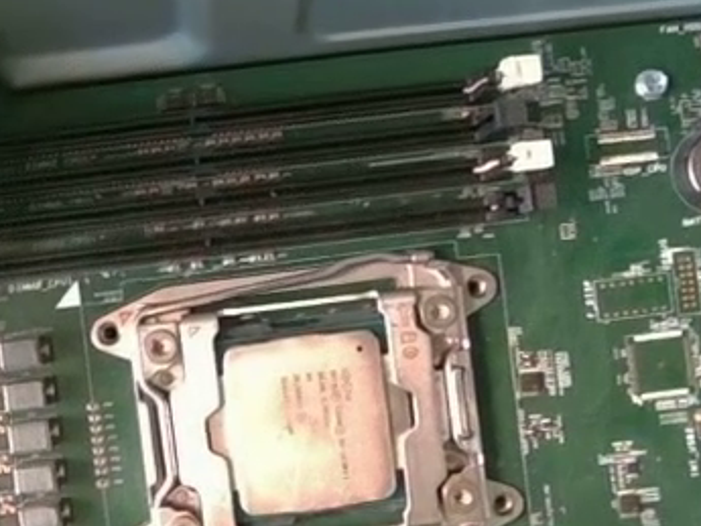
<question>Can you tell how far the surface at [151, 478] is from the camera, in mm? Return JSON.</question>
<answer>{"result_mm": 191}</answer>
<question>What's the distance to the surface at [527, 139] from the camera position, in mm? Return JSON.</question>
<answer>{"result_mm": 206}</answer>
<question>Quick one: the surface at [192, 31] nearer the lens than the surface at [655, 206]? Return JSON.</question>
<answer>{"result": true}</answer>
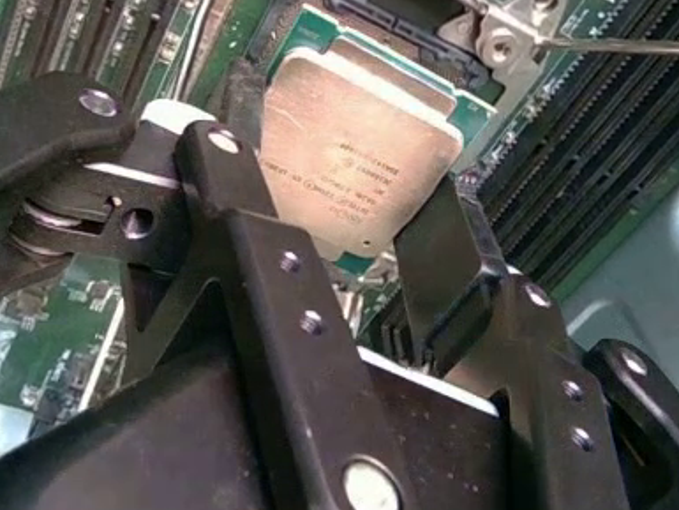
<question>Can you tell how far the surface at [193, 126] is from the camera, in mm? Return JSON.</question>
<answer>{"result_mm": 108}</answer>
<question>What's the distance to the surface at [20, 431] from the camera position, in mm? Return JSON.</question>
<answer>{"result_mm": 261}</answer>
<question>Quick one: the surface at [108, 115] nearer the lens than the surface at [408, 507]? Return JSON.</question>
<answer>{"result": false}</answer>
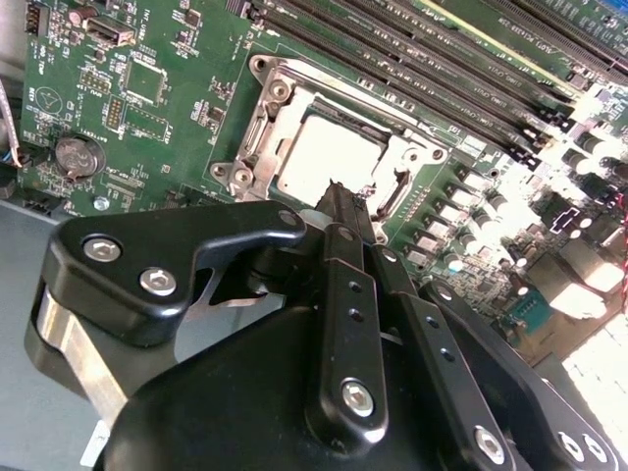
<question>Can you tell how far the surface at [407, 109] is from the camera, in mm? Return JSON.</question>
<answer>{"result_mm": 179}</answer>
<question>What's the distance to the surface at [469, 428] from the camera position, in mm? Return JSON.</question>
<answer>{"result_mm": 66}</answer>
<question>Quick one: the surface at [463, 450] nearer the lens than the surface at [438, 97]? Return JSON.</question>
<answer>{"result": true}</answer>
